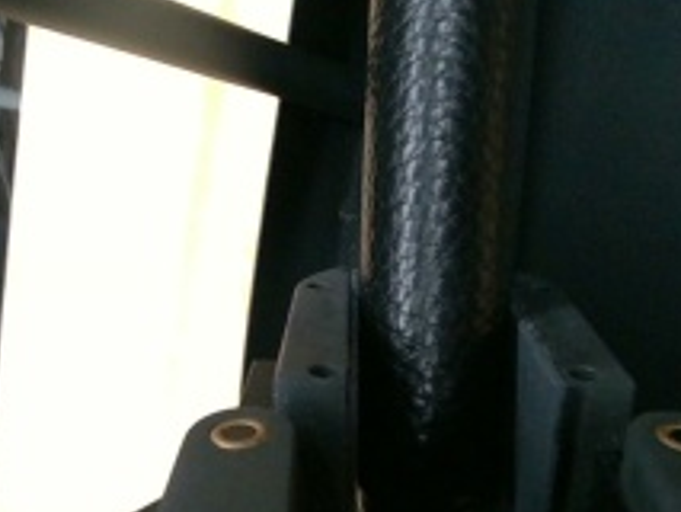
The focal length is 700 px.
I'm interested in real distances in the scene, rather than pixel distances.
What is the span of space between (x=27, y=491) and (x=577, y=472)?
1.049 feet

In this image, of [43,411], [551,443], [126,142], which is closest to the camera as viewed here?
[551,443]

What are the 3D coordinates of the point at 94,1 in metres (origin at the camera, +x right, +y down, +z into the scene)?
(-0.042, -0.043, 0.121)

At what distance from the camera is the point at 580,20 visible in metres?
0.155

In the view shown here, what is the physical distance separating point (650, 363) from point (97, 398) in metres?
0.223

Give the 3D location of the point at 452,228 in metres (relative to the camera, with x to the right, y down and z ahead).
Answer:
(0.015, -0.003, 0.090)

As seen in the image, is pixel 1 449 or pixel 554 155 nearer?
pixel 554 155

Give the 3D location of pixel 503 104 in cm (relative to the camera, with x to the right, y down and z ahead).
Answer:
(2.2, -2.0, 9.2)

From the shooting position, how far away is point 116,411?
27.8 cm

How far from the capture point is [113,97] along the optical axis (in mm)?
283

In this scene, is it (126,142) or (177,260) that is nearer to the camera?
(177,260)

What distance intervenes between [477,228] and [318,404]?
0.105ft

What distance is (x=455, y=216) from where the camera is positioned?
9.0 centimetres

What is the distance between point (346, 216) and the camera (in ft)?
0.622

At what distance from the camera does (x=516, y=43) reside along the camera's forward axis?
93 millimetres

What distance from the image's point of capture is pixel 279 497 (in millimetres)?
62

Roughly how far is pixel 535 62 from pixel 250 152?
100 mm

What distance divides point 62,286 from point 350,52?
19.0 cm

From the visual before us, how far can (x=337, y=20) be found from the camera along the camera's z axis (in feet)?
0.580

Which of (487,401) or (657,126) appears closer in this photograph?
(487,401)

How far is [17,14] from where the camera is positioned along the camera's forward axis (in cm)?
11.5

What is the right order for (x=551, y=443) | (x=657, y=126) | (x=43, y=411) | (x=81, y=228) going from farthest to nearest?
1. (x=43, y=411)
2. (x=81, y=228)
3. (x=657, y=126)
4. (x=551, y=443)

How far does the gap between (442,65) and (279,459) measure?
0.054 m
